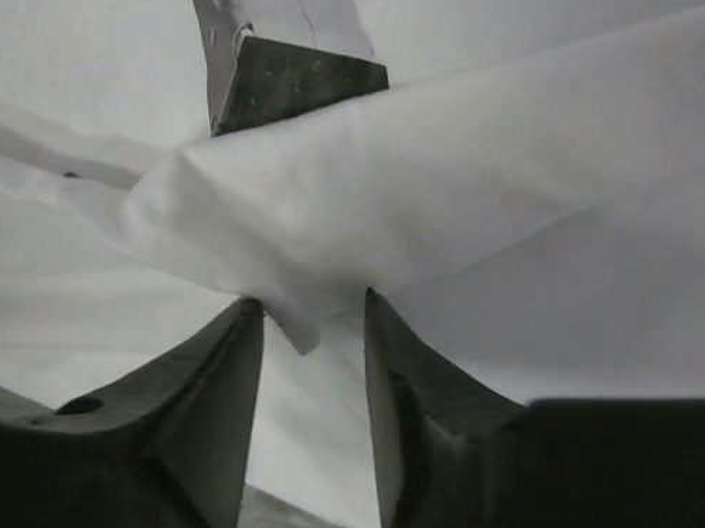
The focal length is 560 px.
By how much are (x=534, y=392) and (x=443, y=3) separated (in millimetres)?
110

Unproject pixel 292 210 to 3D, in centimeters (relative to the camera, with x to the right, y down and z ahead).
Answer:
(-1.5, -1.3, 13.6)

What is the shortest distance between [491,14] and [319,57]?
0.039m

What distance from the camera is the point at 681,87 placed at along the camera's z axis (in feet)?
0.388

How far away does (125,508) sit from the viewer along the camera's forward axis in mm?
58

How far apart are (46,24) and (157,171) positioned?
0.151 feet

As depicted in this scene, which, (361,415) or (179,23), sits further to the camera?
(361,415)

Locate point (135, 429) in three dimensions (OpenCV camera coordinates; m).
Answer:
(-0.023, 0.018, 0.059)

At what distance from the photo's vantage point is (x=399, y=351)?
10.0cm

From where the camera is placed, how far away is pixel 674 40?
114 mm

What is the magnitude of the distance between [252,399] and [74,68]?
95 millimetres

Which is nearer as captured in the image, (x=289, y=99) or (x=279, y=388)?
(x=289, y=99)

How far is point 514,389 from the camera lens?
0.166 meters

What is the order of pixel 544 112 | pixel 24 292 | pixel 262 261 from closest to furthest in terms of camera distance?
pixel 544 112
pixel 262 261
pixel 24 292

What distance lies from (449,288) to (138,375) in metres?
0.086

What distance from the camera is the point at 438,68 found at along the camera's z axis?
123 mm

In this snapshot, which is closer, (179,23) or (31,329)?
(179,23)

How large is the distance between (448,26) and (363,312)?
0.249 ft

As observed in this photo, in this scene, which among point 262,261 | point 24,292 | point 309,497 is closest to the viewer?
point 262,261

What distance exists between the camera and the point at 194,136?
141mm

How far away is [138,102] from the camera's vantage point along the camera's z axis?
0.138 m

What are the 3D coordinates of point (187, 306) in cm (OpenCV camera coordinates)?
(-4.9, 1.2, 16.3)

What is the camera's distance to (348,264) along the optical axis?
0.143 meters
